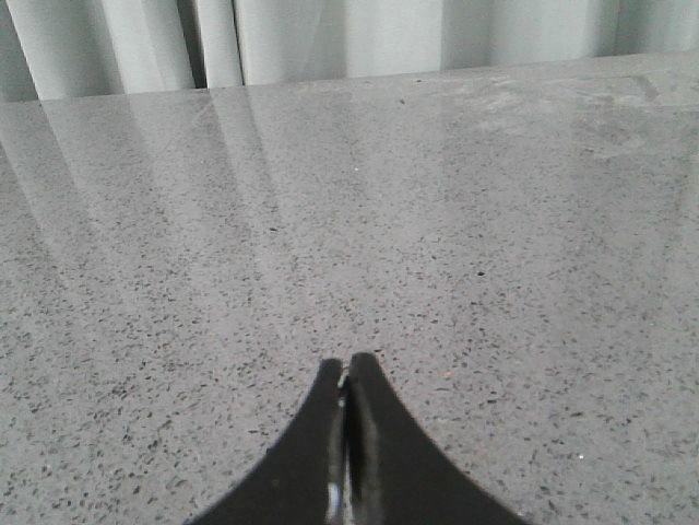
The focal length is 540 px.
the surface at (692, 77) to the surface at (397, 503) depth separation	0.446 metres
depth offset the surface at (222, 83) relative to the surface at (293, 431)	0.553 metres
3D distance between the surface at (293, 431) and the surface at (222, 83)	0.612 metres
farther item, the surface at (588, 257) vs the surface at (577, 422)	The surface at (588, 257)
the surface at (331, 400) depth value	0.092 metres
